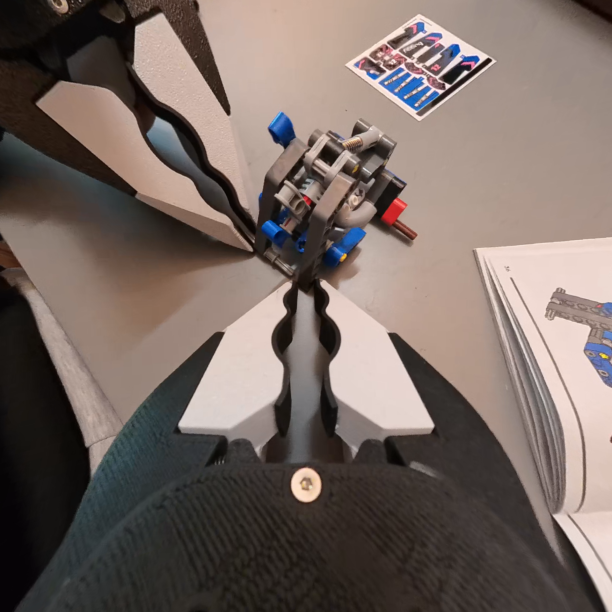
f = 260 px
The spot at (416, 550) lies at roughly 4 centimeters from the camera.
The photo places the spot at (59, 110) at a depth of 10 centimeters.
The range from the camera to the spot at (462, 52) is 20 centimeters.
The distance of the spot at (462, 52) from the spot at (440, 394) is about 27 centimeters.
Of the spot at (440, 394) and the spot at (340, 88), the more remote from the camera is the spot at (340, 88).
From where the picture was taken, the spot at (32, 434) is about 15 centimeters away.
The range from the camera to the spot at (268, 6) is 23 centimeters.
